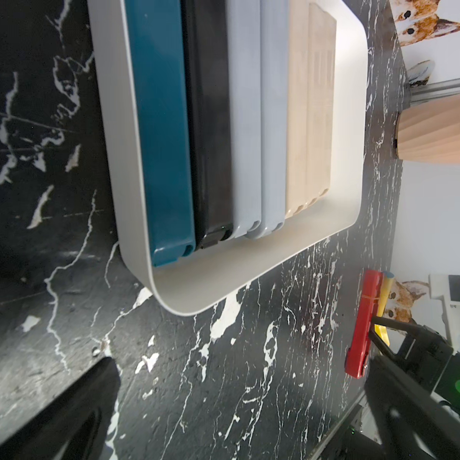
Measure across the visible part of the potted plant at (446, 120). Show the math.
True span ≈ 12.7 cm
Opposite edges: (441, 98), (458, 163)
Apparent span = √((458 - 441)² + (163 - 98)²) = 67 px
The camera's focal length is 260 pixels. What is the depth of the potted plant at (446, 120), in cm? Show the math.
Depth = focal length × true span / apparent span = 260 × 12.7 / 67 = 49.3 cm
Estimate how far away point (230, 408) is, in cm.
21.5
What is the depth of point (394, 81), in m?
0.527
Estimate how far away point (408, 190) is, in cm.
68.1
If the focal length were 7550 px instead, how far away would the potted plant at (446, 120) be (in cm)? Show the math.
Depth = focal length × true span / apparent span = 7550 × 12.7 / 67 = 1431.1 cm
